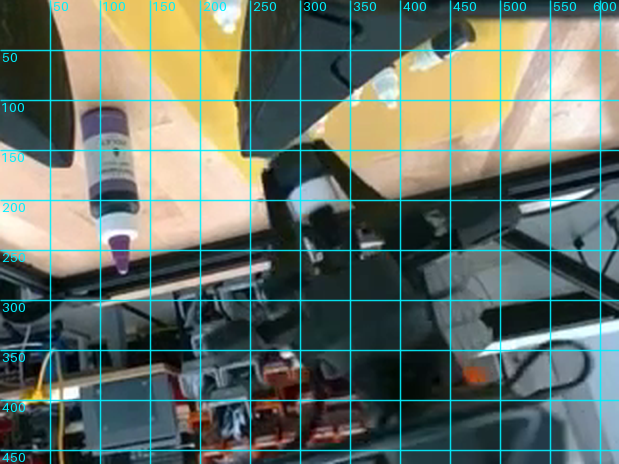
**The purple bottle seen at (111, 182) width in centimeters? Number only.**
3.3

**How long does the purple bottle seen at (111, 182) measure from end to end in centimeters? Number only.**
11.9

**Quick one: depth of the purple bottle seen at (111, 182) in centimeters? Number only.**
42.8

